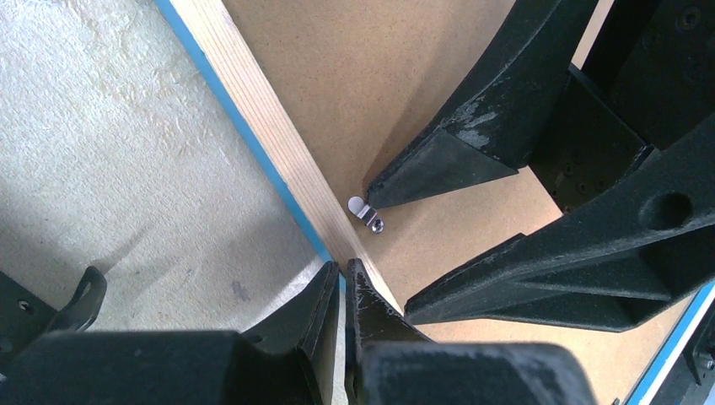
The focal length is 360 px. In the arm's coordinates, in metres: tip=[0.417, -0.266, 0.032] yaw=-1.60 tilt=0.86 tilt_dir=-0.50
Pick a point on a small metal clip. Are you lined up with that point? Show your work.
Small metal clip: pixel (358, 207)
Spot straight below the gripper: (326, 257)
Gap right in the image ~ 0.011 m
Gap up in the image ~ 0.023 m
Image right, in the arm's axes = (cos(yaw), sin(yaw)) = (cos(-1.60), sin(-1.60)) = (-0.029, -1.000)
Image up, in the arm's axes = (-sin(yaw), cos(yaw)) = (1.000, -0.029)
Move = gap right * image right + gap up * image up = 0.011 * (-0.029, -1.000) + 0.023 * (1.000, -0.029) = (0.023, -0.012) m
New position = tip + move = (0.417, -0.266) + (0.023, -0.012) = (0.440, -0.278) m
Length of the move = sqrt(0.023**2 + (-0.012)**2) = 0.026 m
Lined up (within 0.02 m)? 0.026 >= 0.02, so no
